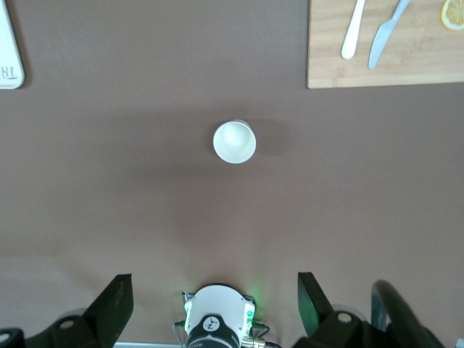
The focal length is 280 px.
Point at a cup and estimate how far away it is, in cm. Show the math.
Position in the image: (234, 141)
Opposite edges: (225, 123), (244, 161)
Size in pixels = sqrt((244 - 225)**2 + (161 - 123)**2) = 42 px
Actual size ~ 8.2 cm
Distance from the camera = focal length * actual size / size in pixels = 280 * 8.2 / 42 = 54.7 cm
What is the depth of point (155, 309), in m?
0.79
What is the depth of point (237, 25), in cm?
50.7
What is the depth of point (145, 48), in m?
0.53
